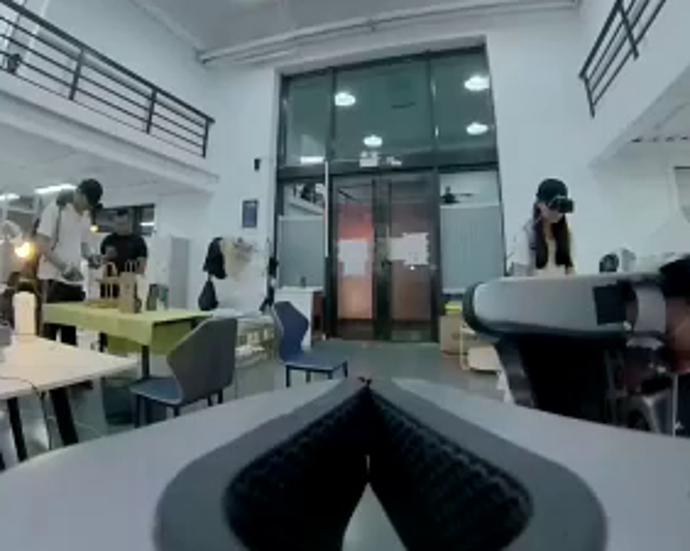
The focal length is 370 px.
Prompt: Camera distance of pixel (412, 55)?
Response: Close to 5.11m.

Prompt: Which has the larger depth value, pixel (289, 162) or pixel (441, 47)?
Response: The farther one is pixel (289, 162).

Prompt: What depth would a depth sensor at the camera report for pixel (375, 226)?
Response: That's 5.36m.

Prompt: how far away is pixel (321, 270) from the camera in this shot
Response: Its depth is about 5.62m.

Prompt: what is the distance from camera to pixel (172, 241) minus the distance to pixel (598, 18)
Response: Around 2.40m deeper.

